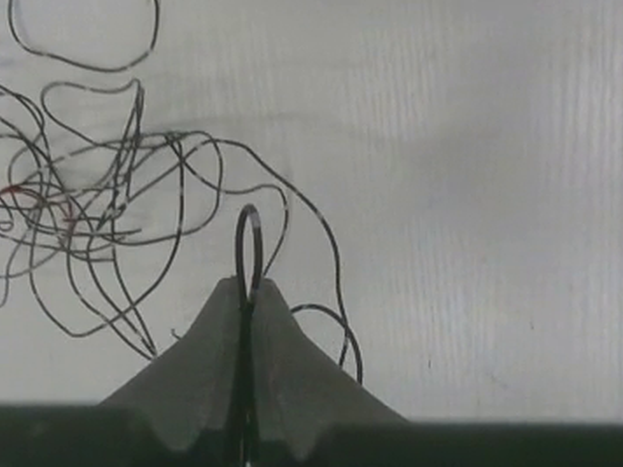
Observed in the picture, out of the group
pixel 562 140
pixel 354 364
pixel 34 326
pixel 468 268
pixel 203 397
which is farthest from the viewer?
pixel 34 326

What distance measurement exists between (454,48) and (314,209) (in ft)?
0.30

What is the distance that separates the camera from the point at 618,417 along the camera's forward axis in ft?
0.99

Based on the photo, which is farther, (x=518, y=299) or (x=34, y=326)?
(x=34, y=326)

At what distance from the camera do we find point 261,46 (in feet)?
1.00

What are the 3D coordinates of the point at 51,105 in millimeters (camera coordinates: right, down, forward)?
(-136, -68, 344)

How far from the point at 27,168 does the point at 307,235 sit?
0.16 metres

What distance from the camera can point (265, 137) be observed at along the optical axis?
0.32m

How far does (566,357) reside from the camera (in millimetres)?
302

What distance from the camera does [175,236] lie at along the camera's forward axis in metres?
0.34

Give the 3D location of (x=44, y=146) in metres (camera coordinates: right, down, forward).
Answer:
(-0.142, -0.047, 0.350)

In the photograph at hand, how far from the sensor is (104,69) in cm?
33.1

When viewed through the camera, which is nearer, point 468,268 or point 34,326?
point 468,268

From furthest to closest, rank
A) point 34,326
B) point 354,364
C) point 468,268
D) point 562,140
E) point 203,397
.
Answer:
point 34,326 > point 354,364 > point 468,268 > point 562,140 > point 203,397

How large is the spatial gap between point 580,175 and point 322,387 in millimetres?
226

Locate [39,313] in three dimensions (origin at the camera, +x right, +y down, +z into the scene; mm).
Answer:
(-156, 45, 379)

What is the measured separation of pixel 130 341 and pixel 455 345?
0.564 ft

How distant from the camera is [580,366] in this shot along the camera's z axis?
302mm

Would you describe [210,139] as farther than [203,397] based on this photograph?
Yes

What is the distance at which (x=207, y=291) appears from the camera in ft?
1.13

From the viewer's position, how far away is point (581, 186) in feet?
0.93

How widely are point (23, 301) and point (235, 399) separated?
1.081 feet

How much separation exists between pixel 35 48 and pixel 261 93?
12.7 cm
